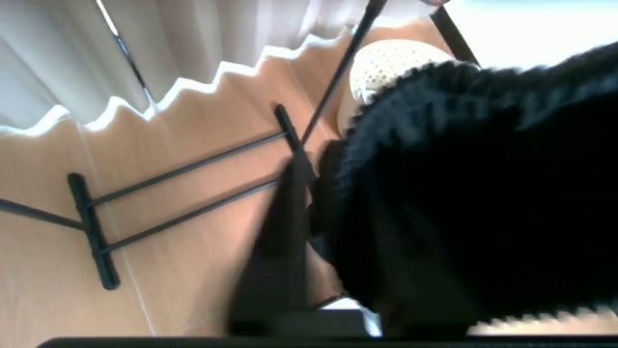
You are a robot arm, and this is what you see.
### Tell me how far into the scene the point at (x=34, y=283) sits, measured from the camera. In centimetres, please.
97.1 cm.

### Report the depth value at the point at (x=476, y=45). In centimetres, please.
149.3 cm.

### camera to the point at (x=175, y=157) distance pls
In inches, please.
46.3 in.

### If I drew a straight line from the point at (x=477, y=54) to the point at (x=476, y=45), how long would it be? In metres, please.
0.041 m.

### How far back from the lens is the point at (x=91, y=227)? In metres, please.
1.014 m.

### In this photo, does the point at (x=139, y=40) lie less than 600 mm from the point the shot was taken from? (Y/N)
N.

